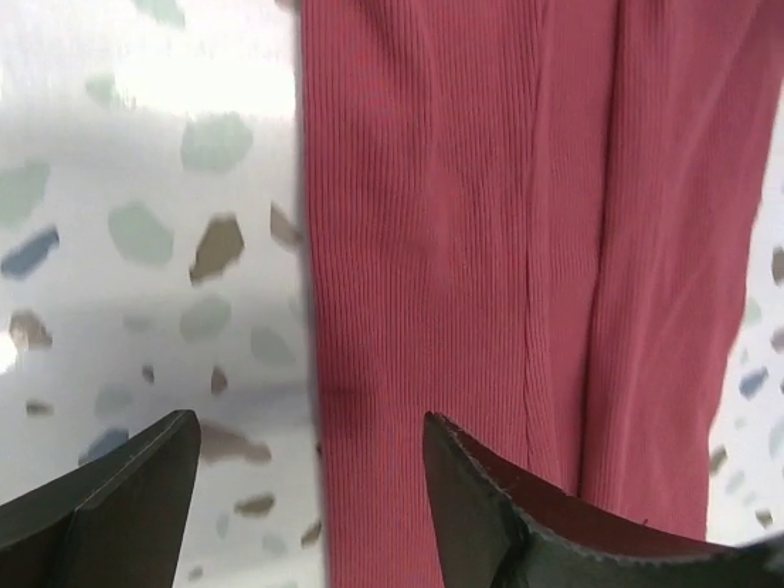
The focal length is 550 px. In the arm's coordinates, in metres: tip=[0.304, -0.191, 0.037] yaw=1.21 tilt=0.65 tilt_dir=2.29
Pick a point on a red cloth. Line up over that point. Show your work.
Red cloth: pixel (536, 156)
Spot straight below the gripper: (284, 388)
Gap right in the picture ≈ 0.085 m
Gap up in the picture ≈ 0.070 m
Picture right, in the arm's axes = (cos(yaw), sin(yaw)) = (cos(1.21), sin(1.21)) = (0.353, 0.936)
Picture up, in the arm's axes = (-sin(yaw), cos(yaw)) = (-0.936, 0.353)
Move = gap right × picture right + gap up × picture up = 0.085 × (0.353, 0.936) + 0.070 × (-0.936, 0.353) = (-0.036, 0.104) m
Target = tip + move = (0.304, -0.191) + (-0.036, 0.104) = (0.268, -0.087) m
Length of the move = √((-0.036)² + 0.104²) = 0.110 m
Lined up to begin with (within 0.02 m)? 0.110 ≥ 0.02, so no
